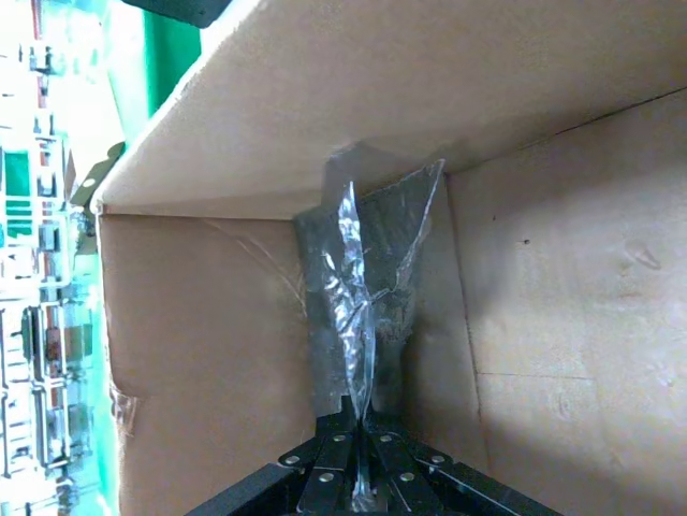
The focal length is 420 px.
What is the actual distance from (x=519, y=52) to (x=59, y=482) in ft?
23.203

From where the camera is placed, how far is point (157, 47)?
0.756 meters

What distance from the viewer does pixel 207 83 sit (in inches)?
4.86

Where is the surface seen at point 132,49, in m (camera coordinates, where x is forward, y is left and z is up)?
(0.797, 0.398, 0.394)

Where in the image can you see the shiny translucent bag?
(365, 312)

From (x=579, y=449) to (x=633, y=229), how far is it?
103 mm

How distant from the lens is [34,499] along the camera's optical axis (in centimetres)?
521.3

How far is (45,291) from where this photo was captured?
212.42 inches

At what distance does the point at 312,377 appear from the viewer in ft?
1.001

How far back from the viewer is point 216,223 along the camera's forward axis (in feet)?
0.898

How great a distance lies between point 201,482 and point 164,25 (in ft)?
2.652

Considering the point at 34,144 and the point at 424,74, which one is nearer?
the point at 424,74

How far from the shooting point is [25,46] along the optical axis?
5.810 meters

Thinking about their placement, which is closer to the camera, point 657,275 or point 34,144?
point 657,275

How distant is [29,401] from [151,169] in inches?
259.81

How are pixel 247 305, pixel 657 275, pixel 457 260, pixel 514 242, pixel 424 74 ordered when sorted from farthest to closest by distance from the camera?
pixel 247 305 > pixel 457 260 > pixel 514 242 > pixel 657 275 > pixel 424 74

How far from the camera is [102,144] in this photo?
86.7 centimetres

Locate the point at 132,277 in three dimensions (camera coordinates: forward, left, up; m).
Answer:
(0.236, 0.117, -0.012)
